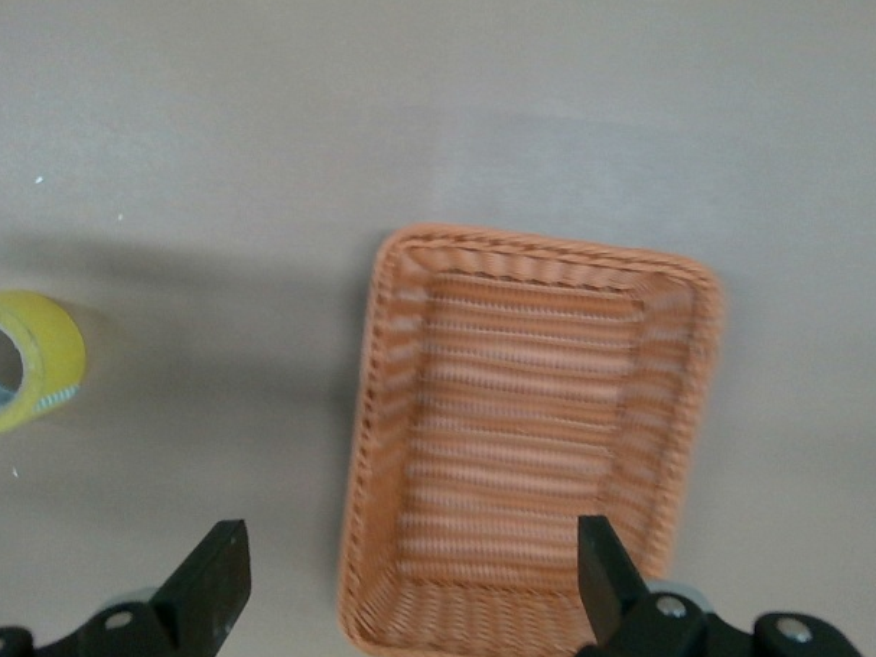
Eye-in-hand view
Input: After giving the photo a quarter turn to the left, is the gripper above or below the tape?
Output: above
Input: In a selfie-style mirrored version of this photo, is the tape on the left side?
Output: no
